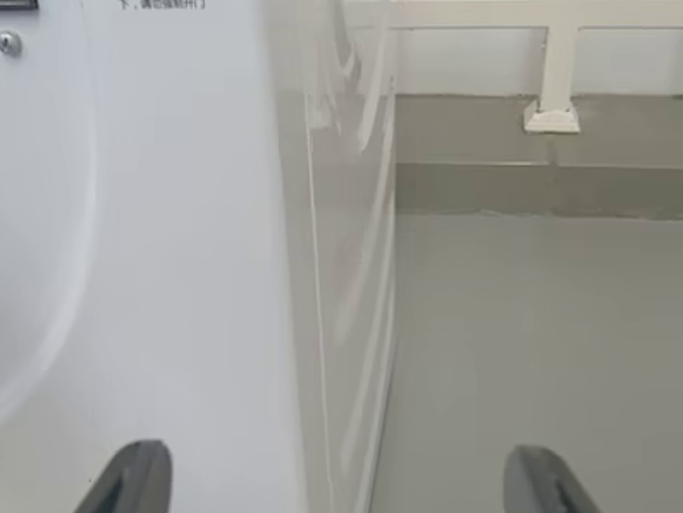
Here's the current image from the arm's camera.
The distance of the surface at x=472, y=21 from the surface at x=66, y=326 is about 843 millimetres.
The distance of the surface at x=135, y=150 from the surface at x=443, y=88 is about 985 millimetres.
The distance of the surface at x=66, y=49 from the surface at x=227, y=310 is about 113 millimetres.
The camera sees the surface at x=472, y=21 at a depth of 1077 millimetres.
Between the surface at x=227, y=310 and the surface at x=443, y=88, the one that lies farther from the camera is the surface at x=443, y=88.
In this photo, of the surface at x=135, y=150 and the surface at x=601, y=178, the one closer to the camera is the surface at x=135, y=150.
